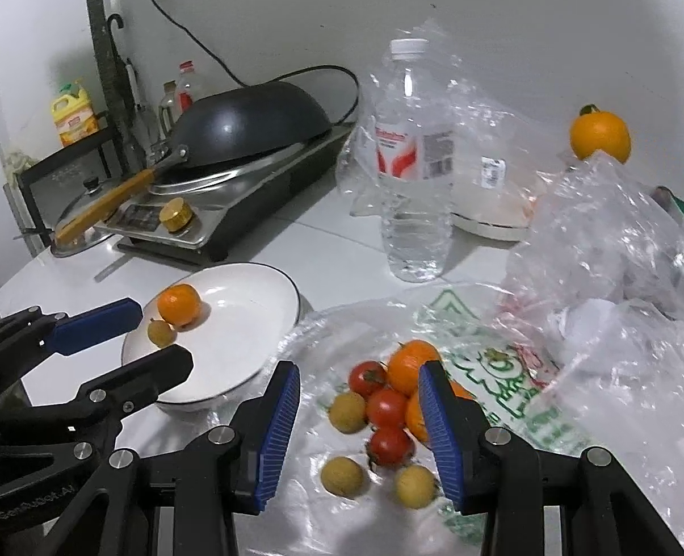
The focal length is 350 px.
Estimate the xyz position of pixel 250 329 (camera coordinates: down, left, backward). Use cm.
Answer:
(4.7, 8.5, -31.4)

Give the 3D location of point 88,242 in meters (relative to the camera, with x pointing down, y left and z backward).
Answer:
(-0.076, 0.547, -0.605)

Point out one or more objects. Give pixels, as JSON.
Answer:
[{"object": "clear plastic bag", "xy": [420, 530]}]

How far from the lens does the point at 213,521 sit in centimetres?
5.1

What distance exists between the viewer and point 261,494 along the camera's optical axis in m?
0.06

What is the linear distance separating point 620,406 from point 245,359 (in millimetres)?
293

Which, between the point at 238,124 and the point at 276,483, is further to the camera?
the point at 238,124

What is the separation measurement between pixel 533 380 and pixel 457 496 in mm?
192

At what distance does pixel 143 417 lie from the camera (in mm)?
249

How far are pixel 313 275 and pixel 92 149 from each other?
1.00 meters

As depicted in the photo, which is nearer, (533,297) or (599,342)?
(599,342)

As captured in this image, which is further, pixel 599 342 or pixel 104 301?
pixel 104 301

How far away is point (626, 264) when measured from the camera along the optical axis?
0.578 ft

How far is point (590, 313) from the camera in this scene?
0.649 feet

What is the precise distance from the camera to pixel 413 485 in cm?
16.7

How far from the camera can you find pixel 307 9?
0.54m

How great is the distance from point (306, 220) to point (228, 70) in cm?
53.3

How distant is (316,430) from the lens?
22.9 centimetres
